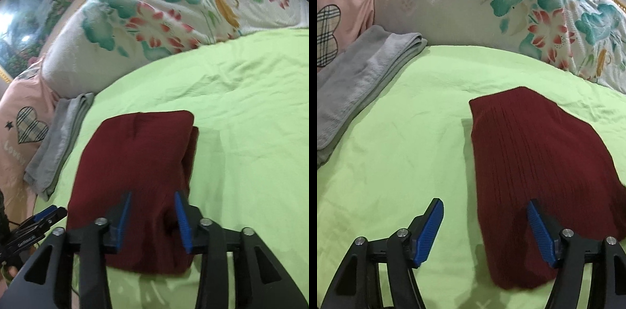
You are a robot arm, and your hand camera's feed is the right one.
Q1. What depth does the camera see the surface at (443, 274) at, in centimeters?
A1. 13.7 centimeters

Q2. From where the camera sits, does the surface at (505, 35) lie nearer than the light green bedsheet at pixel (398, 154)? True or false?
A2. false

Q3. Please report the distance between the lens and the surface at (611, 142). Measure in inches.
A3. 11.3 inches

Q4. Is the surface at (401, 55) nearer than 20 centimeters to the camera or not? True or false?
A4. false

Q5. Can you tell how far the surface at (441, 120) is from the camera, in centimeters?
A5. 27.2 centimeters

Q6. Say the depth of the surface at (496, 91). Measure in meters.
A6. 0.332 meters

